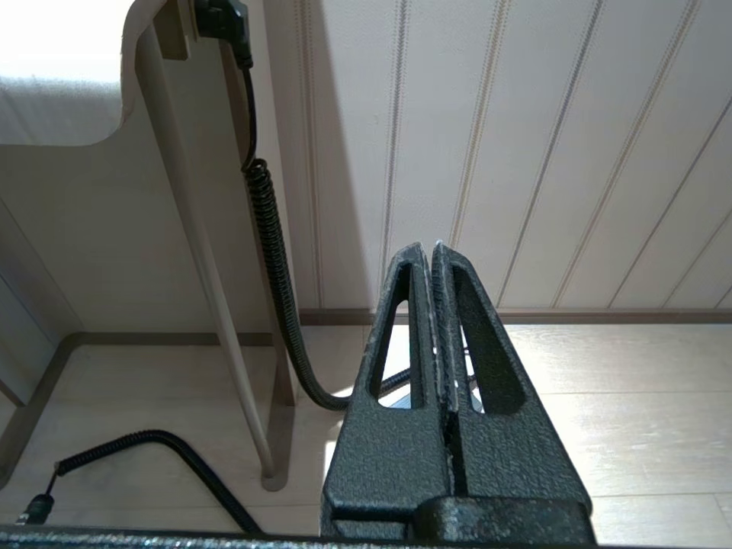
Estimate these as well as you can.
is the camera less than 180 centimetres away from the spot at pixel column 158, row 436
Yep.
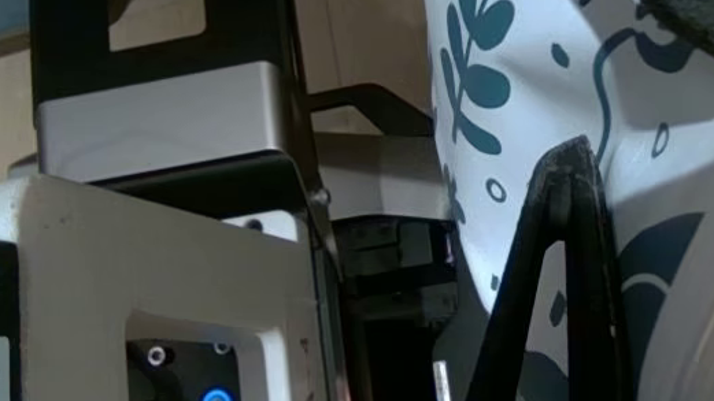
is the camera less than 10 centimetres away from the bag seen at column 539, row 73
Nope.
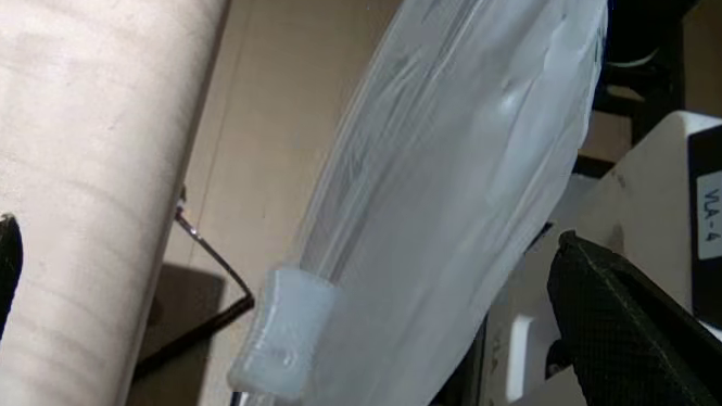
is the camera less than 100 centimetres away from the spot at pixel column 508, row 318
Yep.
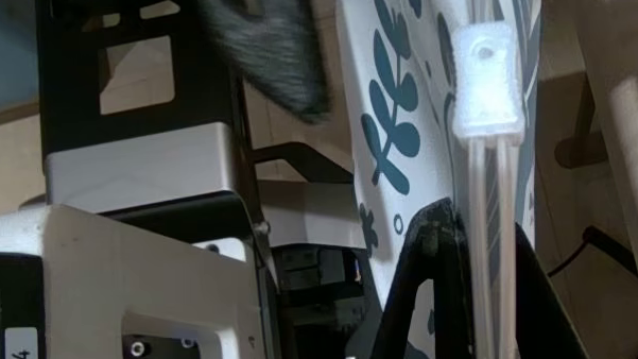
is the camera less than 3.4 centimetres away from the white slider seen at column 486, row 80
Nope.
